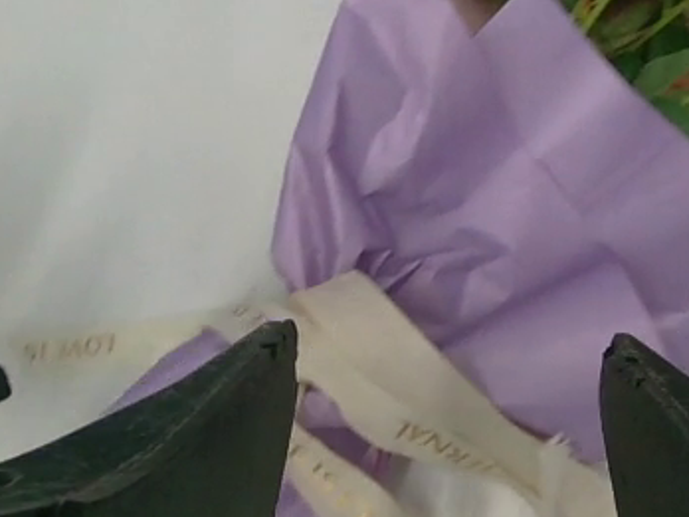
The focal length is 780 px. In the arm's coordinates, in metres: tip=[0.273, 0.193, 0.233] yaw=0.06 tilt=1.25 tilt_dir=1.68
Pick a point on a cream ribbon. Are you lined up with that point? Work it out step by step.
Cream ribbon: pixel (400, 393)
Spot straight below the gripper: (510, 450)
Error right in the picture ≈ -0.040 m
Error up in the picture ≈ 0.019 m
Picture right, in the arm's axes = (cos(yaw), sin(yaw)) = (cos(0.06), sin(0.06)) = (0.998, 0.060)
Picture up, in the arm's axes = (-sin(yaw), cos(yaw)) = (-0.060, 0.998)
Move = error right × picture right + error up × picture up = -0.040 × (0.998, 0.060) + 0.019 × (-0.060, 0.998) = (-0.041, 0.017) m
New position = tip + move = (0.273, 0.193) + (-0.041, 0.017) = (0.232, 0.210) m
Distance to move = √((-0.041)² + 0.017²) = 0.044 m
Lined up (within 0.02 m)? 0.044 ≥ 0.02, so no
